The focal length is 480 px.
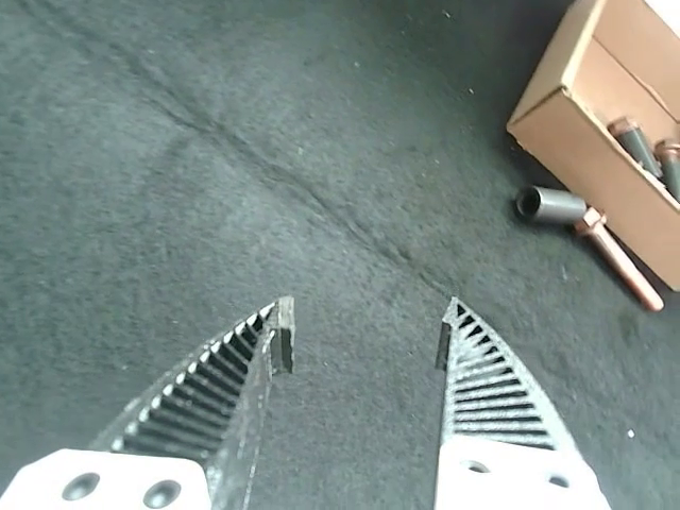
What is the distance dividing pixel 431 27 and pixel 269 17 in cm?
10.0

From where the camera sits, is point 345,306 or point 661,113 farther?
point 661,113

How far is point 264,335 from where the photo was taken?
11.2 cm

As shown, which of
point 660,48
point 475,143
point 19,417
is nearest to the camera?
point 19,417

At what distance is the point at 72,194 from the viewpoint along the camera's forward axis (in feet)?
0.537

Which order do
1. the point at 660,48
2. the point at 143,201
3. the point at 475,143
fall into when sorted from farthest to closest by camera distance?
the point at 660,48 → the point at 475,143 → the point at 143,201

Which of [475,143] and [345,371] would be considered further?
[475,143]

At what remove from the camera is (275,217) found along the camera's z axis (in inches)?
7.55

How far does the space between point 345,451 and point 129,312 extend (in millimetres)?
87

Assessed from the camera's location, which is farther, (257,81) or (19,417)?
(257,81)

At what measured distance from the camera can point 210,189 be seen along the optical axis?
0.185 metres

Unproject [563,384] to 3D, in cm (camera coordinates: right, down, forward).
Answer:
(10.1, 6.0, 21.9)

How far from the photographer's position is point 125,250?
6.47 inches

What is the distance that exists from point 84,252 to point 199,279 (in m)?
0.037

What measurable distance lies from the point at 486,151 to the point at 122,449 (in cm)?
22.8

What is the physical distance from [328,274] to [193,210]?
2.25 inches

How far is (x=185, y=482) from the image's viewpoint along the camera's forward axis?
0.237 feet

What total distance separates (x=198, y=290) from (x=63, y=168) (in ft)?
0.204

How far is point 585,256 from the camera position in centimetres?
25.8

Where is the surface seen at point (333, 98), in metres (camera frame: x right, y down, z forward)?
(-0.004, -0.073, 0.227)

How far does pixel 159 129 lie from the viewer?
0.186m

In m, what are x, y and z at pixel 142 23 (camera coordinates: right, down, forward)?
(-0.082, -0.095, 0.200)

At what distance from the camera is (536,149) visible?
0.867ft
